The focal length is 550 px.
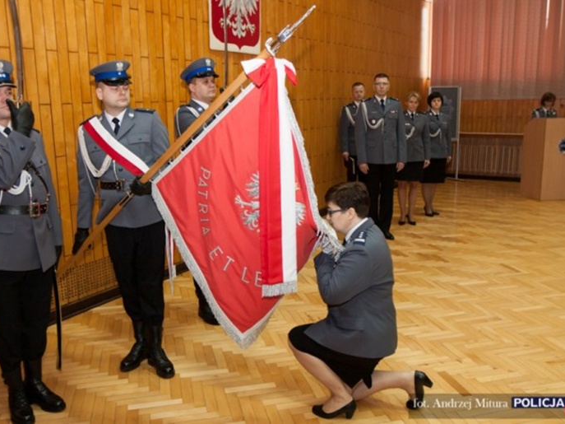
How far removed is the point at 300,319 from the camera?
378 cm

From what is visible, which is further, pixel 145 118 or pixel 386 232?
pixel 386 232

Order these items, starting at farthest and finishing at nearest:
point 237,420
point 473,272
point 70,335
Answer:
1. point 473,272
2. point 70,335
3. point 237,420

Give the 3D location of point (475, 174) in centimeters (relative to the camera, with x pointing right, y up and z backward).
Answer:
(363, 70, -1034)

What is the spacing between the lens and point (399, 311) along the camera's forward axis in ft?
12.7

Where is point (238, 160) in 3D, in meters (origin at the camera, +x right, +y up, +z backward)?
(-0.20, 0.23, -2.48)

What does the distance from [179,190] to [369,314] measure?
1.09 metres

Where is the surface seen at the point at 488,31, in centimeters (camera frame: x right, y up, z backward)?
(366, 320, -979)

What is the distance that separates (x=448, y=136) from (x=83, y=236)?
5.22 meters

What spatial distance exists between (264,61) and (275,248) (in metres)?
0.79

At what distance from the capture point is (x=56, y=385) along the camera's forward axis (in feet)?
9.58

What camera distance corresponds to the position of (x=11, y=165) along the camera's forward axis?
2285mm

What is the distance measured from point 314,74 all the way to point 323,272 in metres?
4.86

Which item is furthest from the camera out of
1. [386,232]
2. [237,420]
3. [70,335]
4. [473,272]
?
[386,232]

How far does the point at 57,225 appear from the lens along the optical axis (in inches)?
106

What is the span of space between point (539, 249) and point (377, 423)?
3668mm

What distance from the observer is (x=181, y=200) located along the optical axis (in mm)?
2710

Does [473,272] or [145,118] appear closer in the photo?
[145,118]

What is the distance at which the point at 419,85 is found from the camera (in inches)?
407

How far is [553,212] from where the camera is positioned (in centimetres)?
725

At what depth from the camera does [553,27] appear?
30.4 feet

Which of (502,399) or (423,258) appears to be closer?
(502,399)

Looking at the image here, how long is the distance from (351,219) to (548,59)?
855 centimetres
